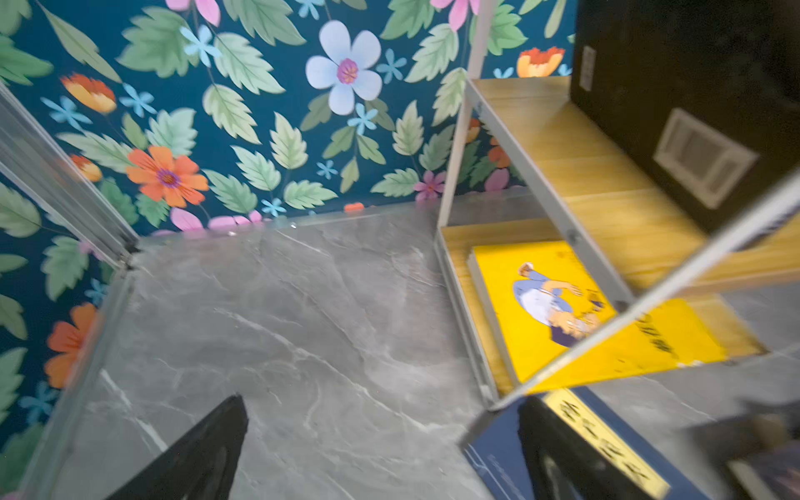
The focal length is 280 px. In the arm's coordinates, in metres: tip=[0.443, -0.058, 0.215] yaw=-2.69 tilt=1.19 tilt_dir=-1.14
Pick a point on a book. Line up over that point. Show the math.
Book: pixel (546, 304)
Spot straight below the gripper: (375, 474)
Gap right in the image ≈ 0.172 m
Gap up in the image ≈ 0.128 m
Image right, in the arm's axes = (cos(yaw), sin(yaw)) = (cos(-2.69), sin(-2.69)) = (-0.900, -0.436)
Image up, in the arm's axes = (-sin(yaw), cos(yaw)) = (0.436, -0.900)
Move = gap right · image right + gap up · image up = 0.172 · (-0.900, -0.436) + 0.128 · (0.436, -0.900) = (-0.099, -0.190) m
New position = tip + move = (0.443, -0.058) + (-0.099, -0.190) = (0.344, -0.248) m
Length of the move = √((-0.099)² + (-0.190)²) = 0.214 m
Lined up before moving (within 0.02 m)? 0.214 ≥ 0.02, so no
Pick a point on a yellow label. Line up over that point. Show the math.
Yellow label: pixel (562, 400)
Spot straight below the gripper: (375, 474)
Gap right in the image ≈ 0.177 m
Gap up in the image ≈ 0.052 m
Image right, in the arm's axes = (cos(yaw), sin(yaw)) = (cos(-2.69), sin(-2.69)) = (-0.900, -0.436)
Image up, in the arm's axes = (-sin(yaw), cos(yaw)) = (0.436, -0.900)
Move = gap right · image right + gap up · image up = 0.177 · (-0.900, -0.436) + 0.052 · (0.436, -0.900) = (-0.137, -0.124) m
New position = tip + move = (0.443, -0.058) + (-0.137, -0.124) = (0.306, -0.182) m
Length of the move = √((-0.137)² + (-0.124)²) = 0.185 m
Lined up before moving (within 0.02 m)? 0.185 ≥ 0.02, so no
